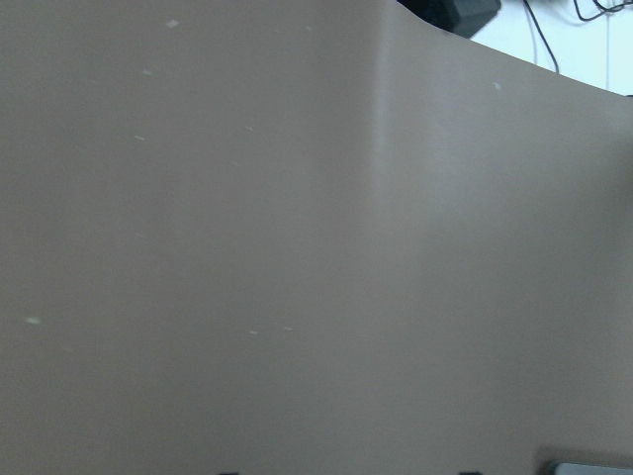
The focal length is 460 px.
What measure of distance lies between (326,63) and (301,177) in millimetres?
94

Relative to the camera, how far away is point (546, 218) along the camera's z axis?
402 millimetres

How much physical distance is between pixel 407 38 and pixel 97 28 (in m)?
0.24

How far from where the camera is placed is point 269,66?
340 millimetres

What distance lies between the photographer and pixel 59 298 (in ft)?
0.91

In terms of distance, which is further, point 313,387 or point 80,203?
point 313,387

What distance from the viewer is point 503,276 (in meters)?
0.38

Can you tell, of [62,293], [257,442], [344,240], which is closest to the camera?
[62,293]

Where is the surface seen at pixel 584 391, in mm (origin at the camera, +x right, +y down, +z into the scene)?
(227, 128, 389)

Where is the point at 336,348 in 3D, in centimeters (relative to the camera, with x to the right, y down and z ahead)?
(1.4, 7.7, 32.8)

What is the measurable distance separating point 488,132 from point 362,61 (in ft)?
0.41

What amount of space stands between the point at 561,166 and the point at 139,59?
1.181 ft

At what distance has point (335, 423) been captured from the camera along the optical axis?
1.051 ft

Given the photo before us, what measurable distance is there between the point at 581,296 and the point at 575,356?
0.172 feet

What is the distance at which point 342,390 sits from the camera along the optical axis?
1.066 feet

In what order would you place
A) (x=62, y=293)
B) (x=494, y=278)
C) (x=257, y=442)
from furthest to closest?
(x=494, y=278) → (x=257, y=442) → (x=62, y=293)

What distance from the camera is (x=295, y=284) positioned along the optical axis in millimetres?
324

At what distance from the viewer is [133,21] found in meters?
0.31

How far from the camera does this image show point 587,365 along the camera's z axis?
393 millimetres

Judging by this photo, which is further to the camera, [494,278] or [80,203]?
[494,278]

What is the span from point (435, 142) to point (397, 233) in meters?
0.09

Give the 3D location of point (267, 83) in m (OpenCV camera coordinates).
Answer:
(-0.036, -0.115, 0.338)

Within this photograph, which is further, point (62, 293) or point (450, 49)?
point (450, 49)
